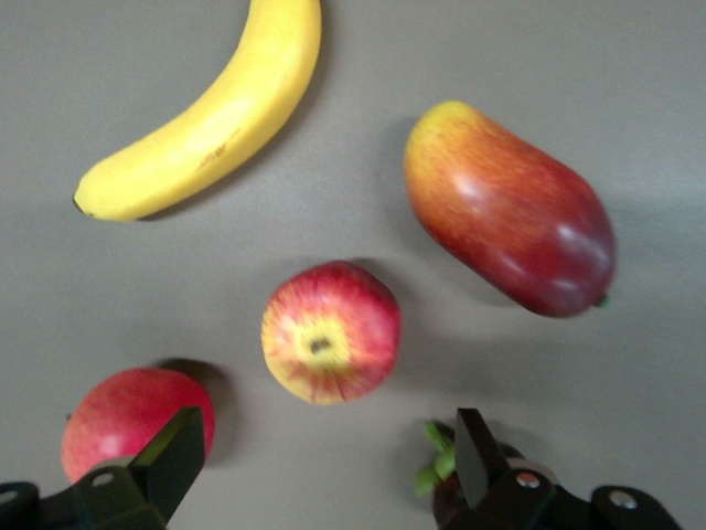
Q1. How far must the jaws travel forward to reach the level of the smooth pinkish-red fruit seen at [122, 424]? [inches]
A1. approx. 2.1in

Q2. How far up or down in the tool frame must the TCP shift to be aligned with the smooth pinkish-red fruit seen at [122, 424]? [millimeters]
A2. down: 22mm

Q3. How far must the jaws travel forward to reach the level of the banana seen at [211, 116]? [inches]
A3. approx. 2.5in

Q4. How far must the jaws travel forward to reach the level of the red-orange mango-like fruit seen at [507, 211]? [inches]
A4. approx. 1.1in

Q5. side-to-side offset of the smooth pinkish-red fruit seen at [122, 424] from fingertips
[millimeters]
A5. left: 110mm

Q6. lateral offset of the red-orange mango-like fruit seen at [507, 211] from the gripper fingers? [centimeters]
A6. right: 7.5cm

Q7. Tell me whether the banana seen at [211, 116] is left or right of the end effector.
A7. left

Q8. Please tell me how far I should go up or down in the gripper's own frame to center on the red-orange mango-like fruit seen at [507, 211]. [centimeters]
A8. up: 8.5cm

